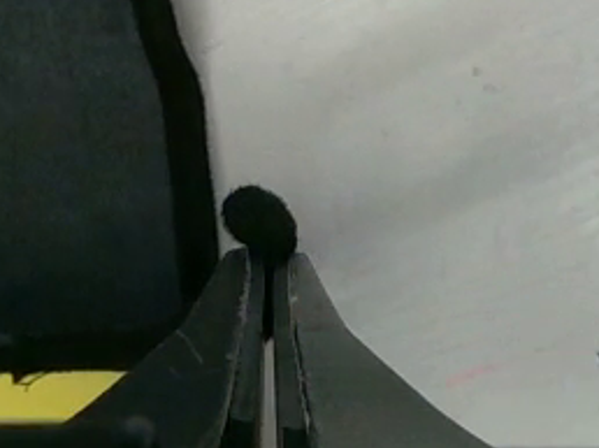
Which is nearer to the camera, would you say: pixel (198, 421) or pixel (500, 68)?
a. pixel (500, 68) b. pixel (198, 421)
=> b. pixel (198, 421)
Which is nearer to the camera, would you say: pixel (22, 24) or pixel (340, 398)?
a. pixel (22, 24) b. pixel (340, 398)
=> b. pixel (340, 398)
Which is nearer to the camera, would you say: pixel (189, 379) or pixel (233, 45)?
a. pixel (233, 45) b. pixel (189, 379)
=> b. pixel (189, 379)
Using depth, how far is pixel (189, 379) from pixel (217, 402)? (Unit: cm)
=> 0.7 centimetres
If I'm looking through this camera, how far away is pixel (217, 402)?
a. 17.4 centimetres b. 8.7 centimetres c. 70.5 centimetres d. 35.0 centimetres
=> b. 8.7 centimetres
